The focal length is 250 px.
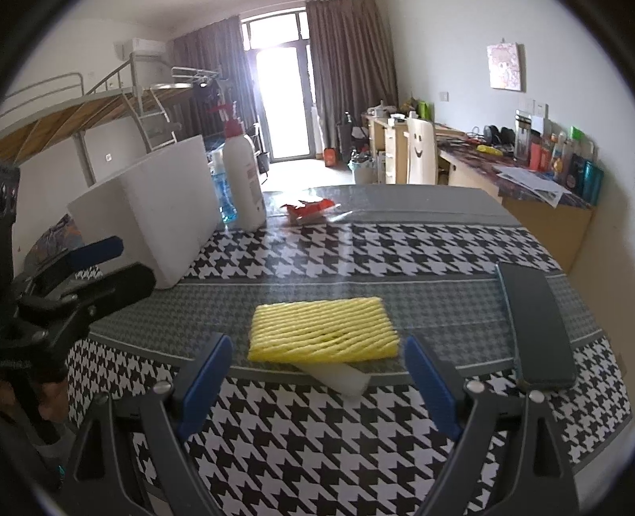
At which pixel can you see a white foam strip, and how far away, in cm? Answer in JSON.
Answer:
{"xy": [337, 377], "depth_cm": 15.9}

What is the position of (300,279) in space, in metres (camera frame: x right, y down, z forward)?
(-0.018, 0.024, 0.267)

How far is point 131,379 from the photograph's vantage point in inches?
6.58

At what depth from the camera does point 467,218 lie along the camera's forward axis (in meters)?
0.342

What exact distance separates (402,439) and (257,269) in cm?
23.8

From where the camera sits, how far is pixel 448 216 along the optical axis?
1.157 feet

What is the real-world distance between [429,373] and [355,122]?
133.19 inches

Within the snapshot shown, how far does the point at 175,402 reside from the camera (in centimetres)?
6.1

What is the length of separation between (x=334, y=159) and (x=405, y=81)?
1525mm

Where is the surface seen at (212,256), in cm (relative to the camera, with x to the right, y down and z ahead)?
(-14.9, -0.3, 32.6)

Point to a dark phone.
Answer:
(536, 326)

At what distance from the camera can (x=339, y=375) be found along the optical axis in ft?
0.522

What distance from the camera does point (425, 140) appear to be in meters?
0.880

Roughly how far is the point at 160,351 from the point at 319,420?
0.172m

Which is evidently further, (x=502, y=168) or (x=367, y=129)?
(x=367, y=129)

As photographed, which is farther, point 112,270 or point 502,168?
point 502,168

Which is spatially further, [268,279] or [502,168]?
[502,168]

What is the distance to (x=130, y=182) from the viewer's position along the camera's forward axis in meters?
0.193

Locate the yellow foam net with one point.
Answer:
(322, 330)

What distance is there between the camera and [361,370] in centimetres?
17.1
